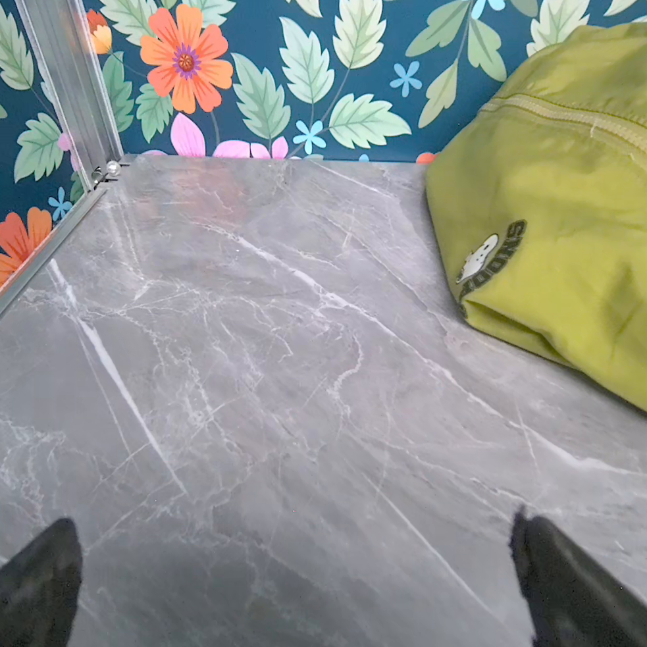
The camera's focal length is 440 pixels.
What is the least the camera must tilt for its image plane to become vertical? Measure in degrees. Around 45°
